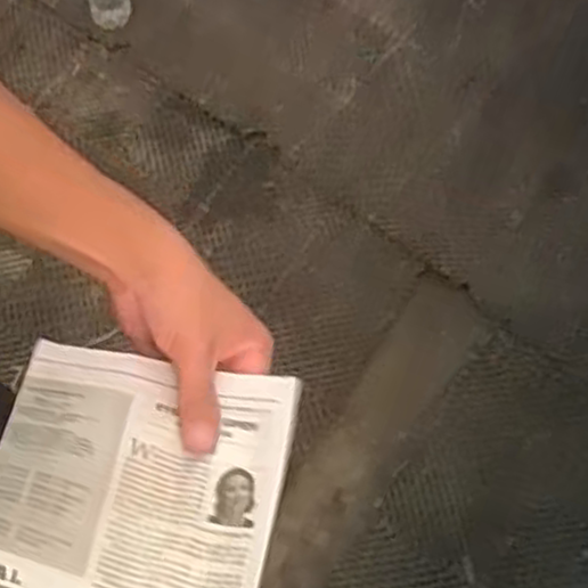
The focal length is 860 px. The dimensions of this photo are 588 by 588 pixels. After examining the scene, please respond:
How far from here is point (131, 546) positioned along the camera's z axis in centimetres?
44.0

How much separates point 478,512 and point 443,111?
2.549ft

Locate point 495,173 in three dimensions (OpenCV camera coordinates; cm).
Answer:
(36.6, -21.7, 167.2)

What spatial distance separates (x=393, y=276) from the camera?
155.7 cm

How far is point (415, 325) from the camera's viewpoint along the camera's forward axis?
1.53 m

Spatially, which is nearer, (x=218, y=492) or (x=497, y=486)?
(x=218, y=492)

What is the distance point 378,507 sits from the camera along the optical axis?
138.6 centimetres

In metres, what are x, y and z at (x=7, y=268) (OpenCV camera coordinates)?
(-0.510, -0.046, 1.486)

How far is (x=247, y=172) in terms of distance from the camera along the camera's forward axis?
5.323 feet

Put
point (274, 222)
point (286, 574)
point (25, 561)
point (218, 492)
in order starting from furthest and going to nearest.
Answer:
point (274, 222), point (286, 574), point (218, 492), point (25, 561)

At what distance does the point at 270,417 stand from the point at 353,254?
1.09 m

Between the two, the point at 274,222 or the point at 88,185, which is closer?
the point at 88,185

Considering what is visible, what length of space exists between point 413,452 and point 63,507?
106.1 centimetres

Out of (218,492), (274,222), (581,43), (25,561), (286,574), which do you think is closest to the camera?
(25,561)

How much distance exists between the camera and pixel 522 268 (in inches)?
61.57

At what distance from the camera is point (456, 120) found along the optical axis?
1.72 metres

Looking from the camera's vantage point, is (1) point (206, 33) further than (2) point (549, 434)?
Yes

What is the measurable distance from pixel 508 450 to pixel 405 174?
21.33 inches

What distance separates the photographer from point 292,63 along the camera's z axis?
1.73 metres

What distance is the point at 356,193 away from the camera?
1616 millimetres

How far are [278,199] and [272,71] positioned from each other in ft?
0.92

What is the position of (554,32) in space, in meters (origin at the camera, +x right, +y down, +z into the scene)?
(0.501, -0.505, 1.811)

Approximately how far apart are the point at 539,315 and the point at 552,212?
0.20 m
